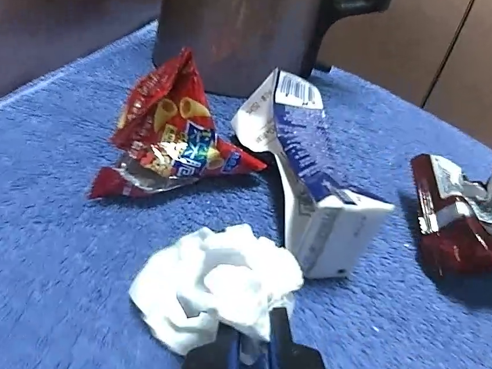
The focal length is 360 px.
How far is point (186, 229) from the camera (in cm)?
18.3
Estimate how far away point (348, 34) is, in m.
0.880
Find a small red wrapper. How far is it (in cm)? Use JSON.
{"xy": [170, 143], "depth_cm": 18.6}
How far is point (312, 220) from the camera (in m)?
0.148
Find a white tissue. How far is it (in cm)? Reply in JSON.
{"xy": [208, 279], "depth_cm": 13.5}
